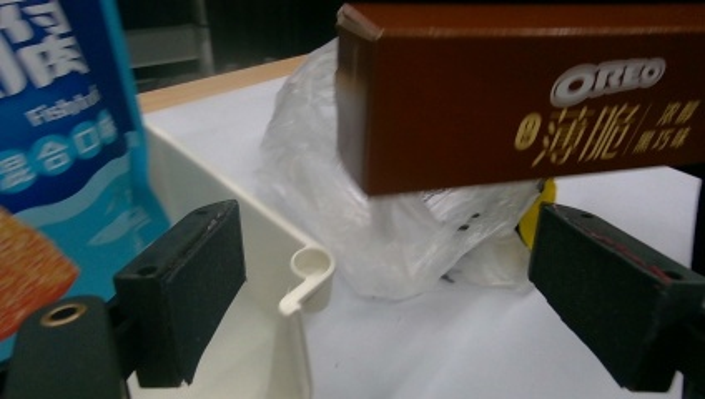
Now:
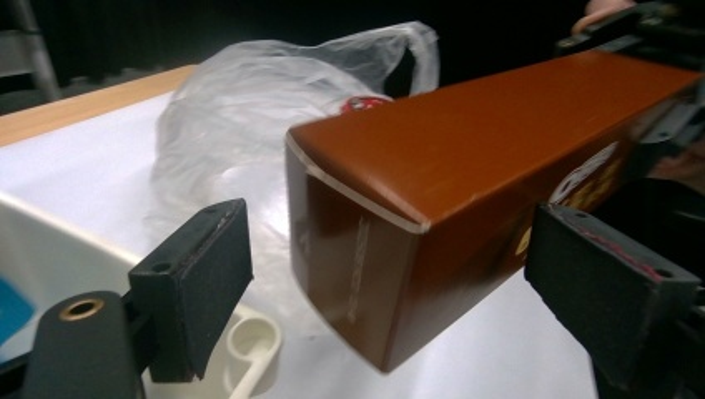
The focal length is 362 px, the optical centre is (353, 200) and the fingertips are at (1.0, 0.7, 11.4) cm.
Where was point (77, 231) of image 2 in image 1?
[214, 172]
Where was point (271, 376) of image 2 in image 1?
[321, 296]
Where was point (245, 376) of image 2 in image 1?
[299, 287]
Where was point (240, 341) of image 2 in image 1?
[303, 265]
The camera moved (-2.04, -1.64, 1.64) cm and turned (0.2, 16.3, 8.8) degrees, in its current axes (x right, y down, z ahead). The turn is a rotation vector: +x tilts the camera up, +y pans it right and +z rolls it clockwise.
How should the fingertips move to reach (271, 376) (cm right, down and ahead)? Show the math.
Same point in image 1: (321, 296)
Lens distortion: small
Without the rotation = (321, 296) rotated by (-0.2, -16.3, -8.8) degrees = (229, 316)
Disparity in y = 316 - 376 = -60 px
Pixels from centre = 316 - 200 = 116 px
Depth = (focal length * move down - pixels from centre * move ahead) / disparity = (362 * (-1.64) - 116 * 1.64) / (-60) = (-593.68 - 190.24) / (-60) = -783.92 / (-60) = 13.1 cm
Right of the camera = (x - centre x) * depth / focal length = (271 - 353) * 13.1 / 362 = -3.0 cm
Down from the camera = (y - centre y) * depth / focal length = (376 - 200) * 13.1 / 362 = 6.4 cm
Offset = (right, down, depth) - fingertips = (-3.0, 6.4, 13.1) - (1.0, 0.7, 11.4) = (-4.0, 5.7, 1.7) cm
Between the fingers? no
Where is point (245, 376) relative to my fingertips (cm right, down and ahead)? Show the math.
Same point in image 1: (299, 287)
Lens distortion: small
Without the rotation = (299, 287) rotated by (-0.2, -16.3, -8.8) degrees = (202, 312)
Disparity in y = 312 - 376 = -64 px
Pixels from centre = 312 - 200 = 112 px
Depth = (focal length * move down - pixels from centre * move ahead) / disparity = (362 * (-1.64) - 112 * 1.64) / (-64) = (-593.68 - 183.68) / (-64) = -777.36 / (-64) = 12.1 cm
Right of the camera = (x - centre x) * depth / focal length = (245 - 353) * 12.1 / 362 = -3.6 cm
Down from the camera = (y - centre y) * depth / focal length = (376 - 200) * 12.1 / 362 = 5.9 cm
Offset = (right, down, depth) - fingertips = (-3.6, 5.9, 12.1) - (1.0, 0.7, 11.4) = (-4.6, 5.2, 0.7) cm
Between the fingers? no
